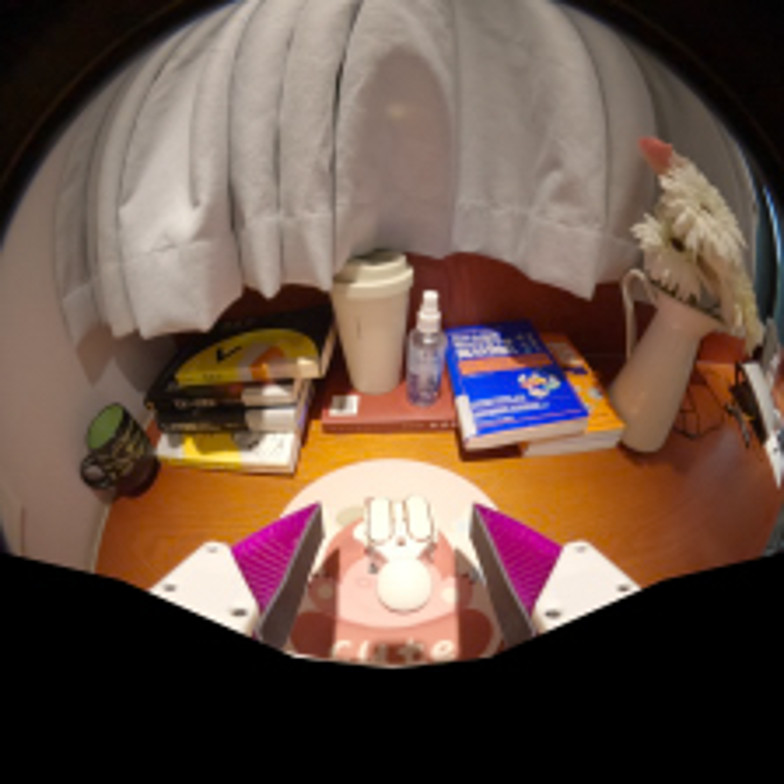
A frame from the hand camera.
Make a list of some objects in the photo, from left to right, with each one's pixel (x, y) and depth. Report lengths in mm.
1. black and yellow book: [285, 344]; 348 mm
2. red book: [344, 407]; 367 mm
3. white travel cup: [369, 292]; 279 mm
4. white round object: [404, 586]; 200 mm
5. clear spray bottle: [425, 344]; 311 mm
6. blue book: [509, 386]; 343 mm
7. orange book: [603, 428]; 305 mm

